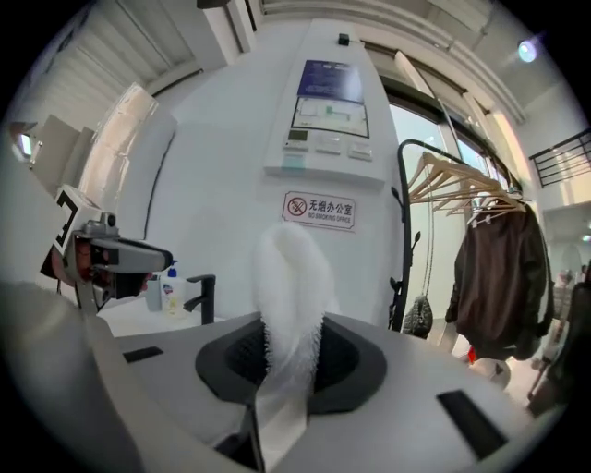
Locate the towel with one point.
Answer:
(291, 278)

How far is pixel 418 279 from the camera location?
621 mm

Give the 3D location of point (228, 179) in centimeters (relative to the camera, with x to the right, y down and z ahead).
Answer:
(-26.4, -23.3, 48.1)

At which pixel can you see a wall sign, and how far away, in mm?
[319,212], 462 mm

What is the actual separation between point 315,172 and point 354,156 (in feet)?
0.485

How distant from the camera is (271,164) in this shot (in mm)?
435

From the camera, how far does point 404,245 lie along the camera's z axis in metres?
0.368

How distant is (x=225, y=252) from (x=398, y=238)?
0.598 metres

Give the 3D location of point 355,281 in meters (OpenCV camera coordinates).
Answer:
(0.191, 0.136, 0.430)

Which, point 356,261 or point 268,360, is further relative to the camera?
point 356,261

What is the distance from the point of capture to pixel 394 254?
0.409 metres

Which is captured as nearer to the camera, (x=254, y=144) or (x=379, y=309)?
(x=379, y=309)

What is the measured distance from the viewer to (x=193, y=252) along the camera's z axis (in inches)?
18.31

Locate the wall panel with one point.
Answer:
(325, 115)

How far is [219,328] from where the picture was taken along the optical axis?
0.219ft

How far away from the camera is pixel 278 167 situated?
17.19 inches

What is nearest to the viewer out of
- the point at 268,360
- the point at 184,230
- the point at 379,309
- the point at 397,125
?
the point at 268,360

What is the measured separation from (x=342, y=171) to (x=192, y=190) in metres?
0.586

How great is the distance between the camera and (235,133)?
1.605ft

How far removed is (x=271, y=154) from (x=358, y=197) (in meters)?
0.338
